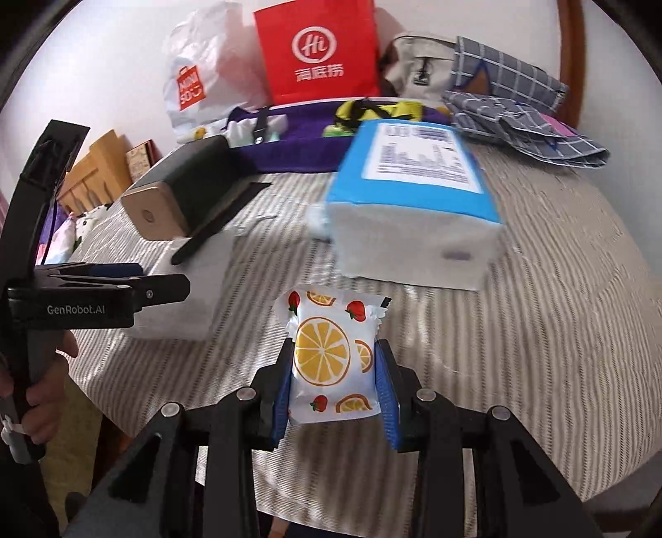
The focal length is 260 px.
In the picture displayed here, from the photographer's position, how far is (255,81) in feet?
1.39

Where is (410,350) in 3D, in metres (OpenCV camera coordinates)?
(0.040, 0.037, 0.131)

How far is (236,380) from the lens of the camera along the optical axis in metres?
0.13

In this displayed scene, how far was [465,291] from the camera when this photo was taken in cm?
14.8

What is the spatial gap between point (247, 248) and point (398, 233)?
4.93 inches

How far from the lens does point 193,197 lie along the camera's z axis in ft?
0.69

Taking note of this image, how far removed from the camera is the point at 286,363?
0.09m

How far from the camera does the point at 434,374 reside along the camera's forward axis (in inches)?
4.75

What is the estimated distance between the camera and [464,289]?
0.15 metres

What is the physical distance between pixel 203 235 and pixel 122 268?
0.289 feet

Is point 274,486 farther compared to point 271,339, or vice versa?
point 271,339

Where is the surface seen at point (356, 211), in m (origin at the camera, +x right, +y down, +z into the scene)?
(0.010, -0.033, 0.118)

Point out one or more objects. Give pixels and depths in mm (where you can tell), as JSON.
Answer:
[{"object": "grey backpack", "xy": [418, 66]}, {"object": "blue tissue pack", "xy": [413, 215], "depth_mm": 113}]

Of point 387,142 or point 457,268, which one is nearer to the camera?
point 457,268

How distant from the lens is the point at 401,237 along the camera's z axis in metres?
0.12

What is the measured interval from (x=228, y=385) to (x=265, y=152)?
243mm

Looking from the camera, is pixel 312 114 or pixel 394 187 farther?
pixel 312 114

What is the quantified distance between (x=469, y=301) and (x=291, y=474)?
0.14 metres
